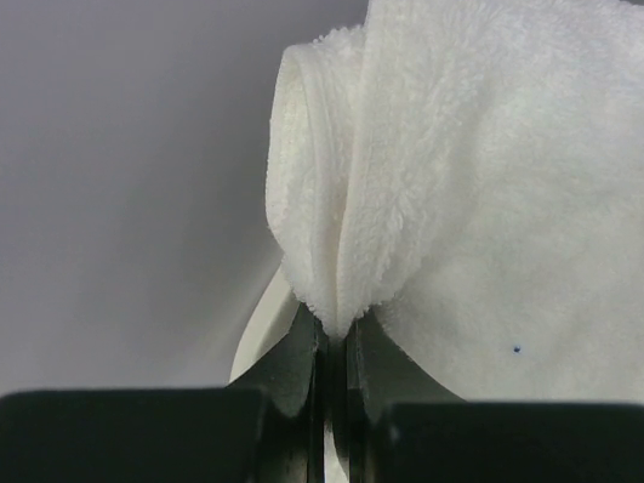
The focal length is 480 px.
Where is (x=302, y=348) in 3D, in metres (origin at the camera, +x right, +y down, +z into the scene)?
(-0.004, 0.022, 0.097)

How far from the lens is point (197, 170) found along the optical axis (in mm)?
156

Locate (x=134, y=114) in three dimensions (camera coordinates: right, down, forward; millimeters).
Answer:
(-51, -34, 131)

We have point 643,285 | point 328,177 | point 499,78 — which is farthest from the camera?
point 643,285

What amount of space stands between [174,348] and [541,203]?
0.503 feet

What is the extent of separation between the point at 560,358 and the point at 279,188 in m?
0.119

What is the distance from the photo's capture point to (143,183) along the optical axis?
0.475ft

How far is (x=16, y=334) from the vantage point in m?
0.143

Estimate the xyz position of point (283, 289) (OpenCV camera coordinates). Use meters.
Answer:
(-0.017, 0.021, 0.210)

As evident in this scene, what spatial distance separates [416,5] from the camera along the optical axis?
0.135m

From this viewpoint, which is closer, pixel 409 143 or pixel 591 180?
pixel 409 143

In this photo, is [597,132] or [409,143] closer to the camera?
[409,143]

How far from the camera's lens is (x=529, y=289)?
0.548 ft

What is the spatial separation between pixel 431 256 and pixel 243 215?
7.4cm

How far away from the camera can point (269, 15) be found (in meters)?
0.143

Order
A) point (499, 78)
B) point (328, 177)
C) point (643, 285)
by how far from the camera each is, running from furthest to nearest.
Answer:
point (643, 285), point (499, 78), point (328, 177)

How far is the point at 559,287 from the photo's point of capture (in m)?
0.168

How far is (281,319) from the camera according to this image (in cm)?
21.3

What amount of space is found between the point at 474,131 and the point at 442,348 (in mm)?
72

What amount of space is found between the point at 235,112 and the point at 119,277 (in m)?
0.066

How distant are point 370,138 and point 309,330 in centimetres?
5.5

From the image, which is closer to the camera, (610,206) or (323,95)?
(323,95)

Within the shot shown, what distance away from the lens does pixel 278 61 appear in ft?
0.510
